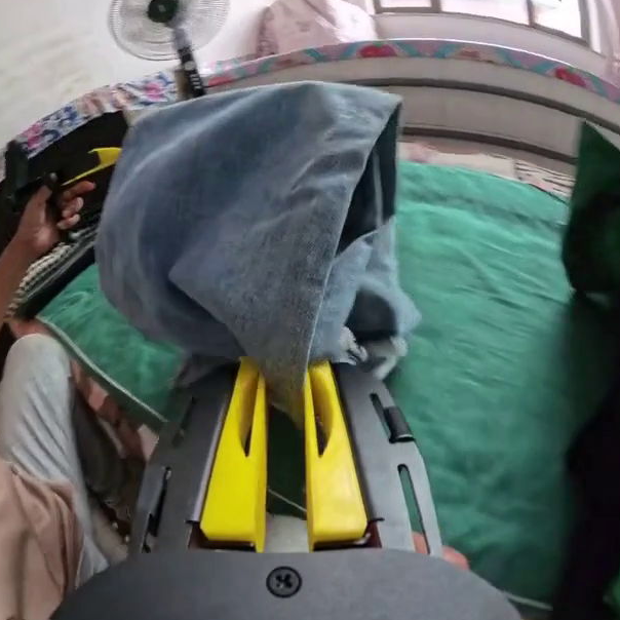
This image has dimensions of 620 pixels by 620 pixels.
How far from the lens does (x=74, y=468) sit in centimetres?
39.3

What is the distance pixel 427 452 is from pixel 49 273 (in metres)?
1.073

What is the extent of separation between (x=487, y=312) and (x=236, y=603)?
0.436m

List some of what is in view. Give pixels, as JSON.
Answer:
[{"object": "light blue jeans", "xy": [249, 212]}]

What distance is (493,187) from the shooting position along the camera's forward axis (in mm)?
590

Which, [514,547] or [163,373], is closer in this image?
[514,547]

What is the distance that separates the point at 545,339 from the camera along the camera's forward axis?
33.0cm

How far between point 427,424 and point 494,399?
0.092 meters

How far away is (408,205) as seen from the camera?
1.959ft

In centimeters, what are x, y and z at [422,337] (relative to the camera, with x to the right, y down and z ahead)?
(14.8, 3.2, 36.7)

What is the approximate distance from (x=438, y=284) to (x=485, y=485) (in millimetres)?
289

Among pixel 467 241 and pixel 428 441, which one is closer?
pixel 428 441

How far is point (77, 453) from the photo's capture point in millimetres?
436

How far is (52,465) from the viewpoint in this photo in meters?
0.341

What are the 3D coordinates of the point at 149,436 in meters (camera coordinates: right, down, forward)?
(-0.233, 0.174, 0.348)

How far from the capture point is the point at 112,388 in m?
0.410

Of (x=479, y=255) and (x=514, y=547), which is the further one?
(x=479, y=255)

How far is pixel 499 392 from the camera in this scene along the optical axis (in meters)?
0.295
